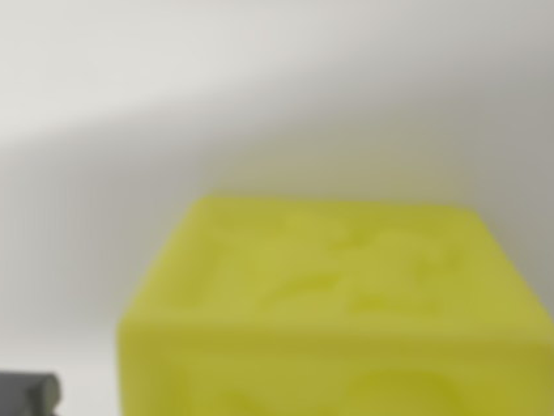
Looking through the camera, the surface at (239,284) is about 9.1 centimeters away.
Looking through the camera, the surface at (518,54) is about 12.1 centimeters away.
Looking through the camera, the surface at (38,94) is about 13.0 centimeters away.
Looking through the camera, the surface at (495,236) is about 13.0 centimeters away.
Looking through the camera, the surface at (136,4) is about 12.4 centimeters away.
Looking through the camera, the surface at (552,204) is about 12.7 centimeters away.
